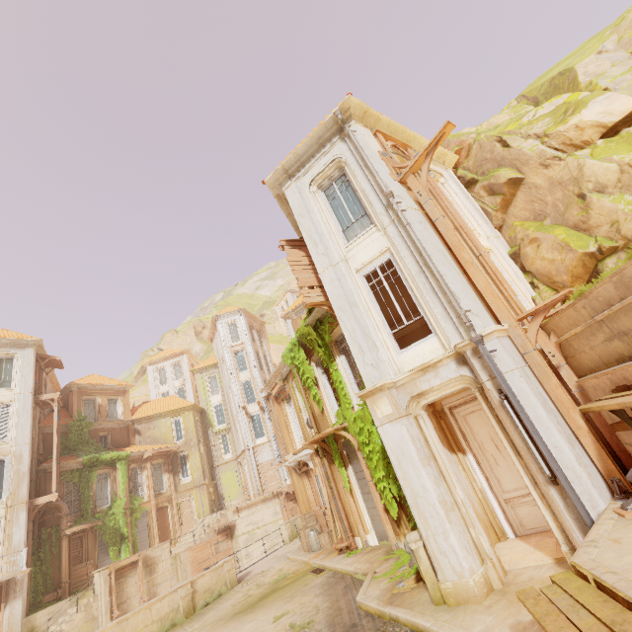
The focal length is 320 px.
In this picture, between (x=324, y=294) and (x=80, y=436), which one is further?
(x=80, y=436)

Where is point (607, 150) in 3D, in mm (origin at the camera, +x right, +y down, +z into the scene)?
(8030, -4551, 8695)

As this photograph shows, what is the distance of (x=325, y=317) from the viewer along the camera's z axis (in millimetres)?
13336

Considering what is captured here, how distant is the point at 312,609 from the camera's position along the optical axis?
9141 mm

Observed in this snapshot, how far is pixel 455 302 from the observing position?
7211 millimetres

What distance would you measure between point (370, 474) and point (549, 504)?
6.55 meters

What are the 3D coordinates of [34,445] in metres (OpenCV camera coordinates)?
(-22.11, 10.18, 24.78)

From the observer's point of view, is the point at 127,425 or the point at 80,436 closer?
the point at 80,436

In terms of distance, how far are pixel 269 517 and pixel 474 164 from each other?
3058 centimetres

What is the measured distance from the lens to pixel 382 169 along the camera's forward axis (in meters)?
9.26

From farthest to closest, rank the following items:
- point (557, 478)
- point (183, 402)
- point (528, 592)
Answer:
point (183, 402)
point (557, 478)
point (528, 592)

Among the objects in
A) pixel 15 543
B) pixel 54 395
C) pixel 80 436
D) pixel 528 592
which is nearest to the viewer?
pixel 528 592

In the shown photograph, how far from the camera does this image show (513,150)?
11.0 m

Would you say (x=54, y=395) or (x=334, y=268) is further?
(x=54, y=395)

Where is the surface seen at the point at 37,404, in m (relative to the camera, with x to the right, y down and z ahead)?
(-22.91, 7.26, 25.95)

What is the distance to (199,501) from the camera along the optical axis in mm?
31797

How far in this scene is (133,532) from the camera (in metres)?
27.1

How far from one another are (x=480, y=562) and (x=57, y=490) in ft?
98.1

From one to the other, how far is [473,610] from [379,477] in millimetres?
5143

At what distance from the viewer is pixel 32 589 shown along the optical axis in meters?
20.2

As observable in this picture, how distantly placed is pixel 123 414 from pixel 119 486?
323 inches

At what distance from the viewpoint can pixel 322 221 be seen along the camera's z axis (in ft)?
34.1

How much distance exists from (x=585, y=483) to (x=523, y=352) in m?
2.49
